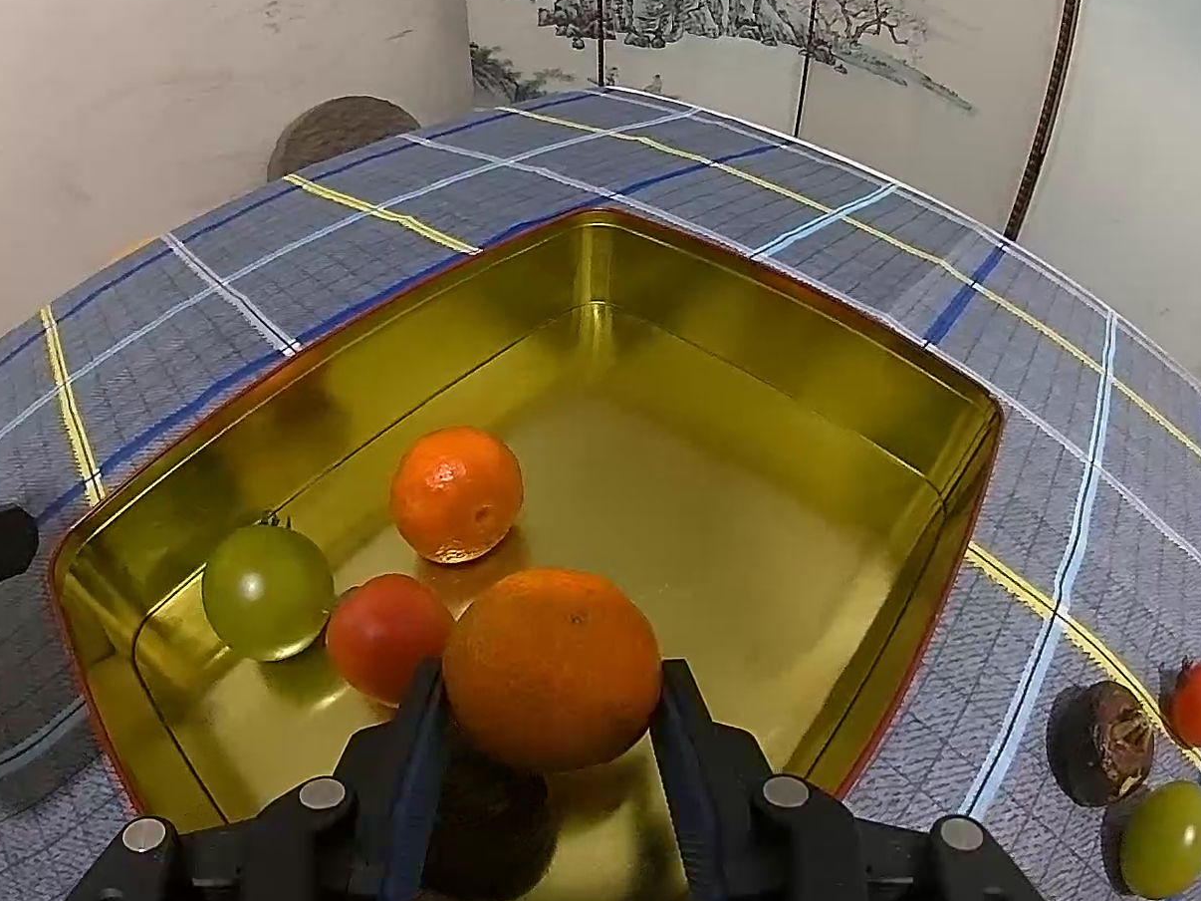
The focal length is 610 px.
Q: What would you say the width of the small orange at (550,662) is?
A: To fit around the small orange at (550,662), the fingers should spread 38mm.
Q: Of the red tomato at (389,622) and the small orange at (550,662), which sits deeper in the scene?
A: Between the small orange at (550,662) and the red tomato at (389,622), the one that lies farther from the camera is the red tomato.
